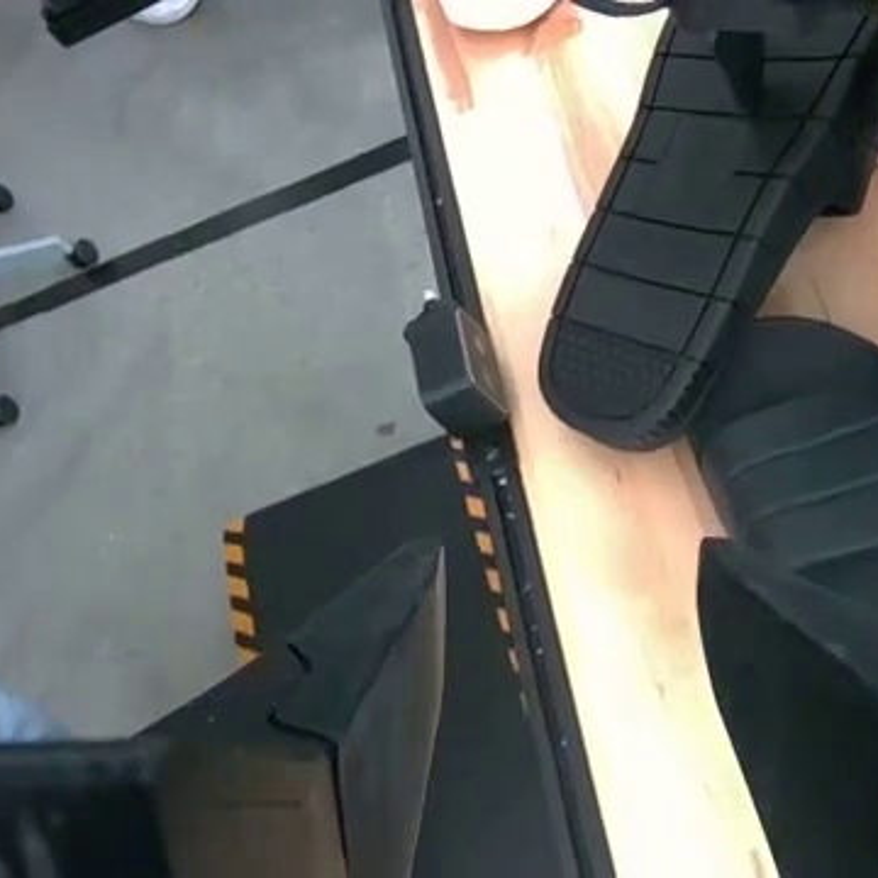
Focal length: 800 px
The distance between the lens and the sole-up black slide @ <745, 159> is 31 cm.
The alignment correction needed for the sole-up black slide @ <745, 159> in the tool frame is 8 cm to the right and 5 cm up.
